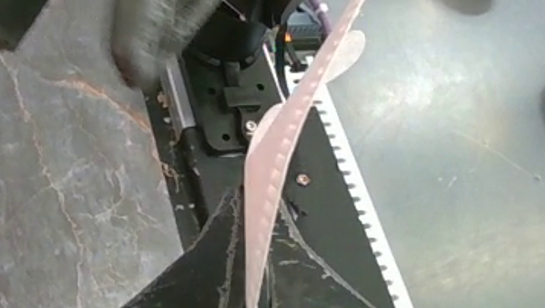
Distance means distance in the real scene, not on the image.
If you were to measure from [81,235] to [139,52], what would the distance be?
12.46 inches

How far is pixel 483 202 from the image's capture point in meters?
0.536

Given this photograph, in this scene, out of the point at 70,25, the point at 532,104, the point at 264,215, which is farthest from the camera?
the point at 532,104

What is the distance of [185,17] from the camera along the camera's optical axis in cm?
13.1

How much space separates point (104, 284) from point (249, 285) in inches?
13.25

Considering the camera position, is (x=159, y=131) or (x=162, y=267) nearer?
(x=162, y=267)

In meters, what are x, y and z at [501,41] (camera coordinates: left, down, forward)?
(-0.223, -0.110, 0.643)

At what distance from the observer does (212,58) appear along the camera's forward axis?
0.497 m

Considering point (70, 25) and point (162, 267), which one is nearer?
point (162, 267)

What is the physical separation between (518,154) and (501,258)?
0.349 ft

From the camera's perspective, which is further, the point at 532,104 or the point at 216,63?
the point at 532,104

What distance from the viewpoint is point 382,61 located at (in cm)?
57.8

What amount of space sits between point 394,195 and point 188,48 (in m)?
0.193

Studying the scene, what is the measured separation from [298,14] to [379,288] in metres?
0.241

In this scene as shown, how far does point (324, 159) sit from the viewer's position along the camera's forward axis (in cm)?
50.2

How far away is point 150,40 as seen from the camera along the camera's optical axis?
0.123 meters

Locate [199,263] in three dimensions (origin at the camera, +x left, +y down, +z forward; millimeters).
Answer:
(11, 16, 99)

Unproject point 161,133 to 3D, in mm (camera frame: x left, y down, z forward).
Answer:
(83, -16, 488)

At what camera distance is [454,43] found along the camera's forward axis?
619 mm

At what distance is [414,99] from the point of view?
568mm

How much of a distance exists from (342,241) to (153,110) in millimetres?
170

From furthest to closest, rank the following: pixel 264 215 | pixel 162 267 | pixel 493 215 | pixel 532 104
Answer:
pixel 532 104, pixel 493 215, pixel 162 267, pixel 264 215

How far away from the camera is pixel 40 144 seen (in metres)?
0.437
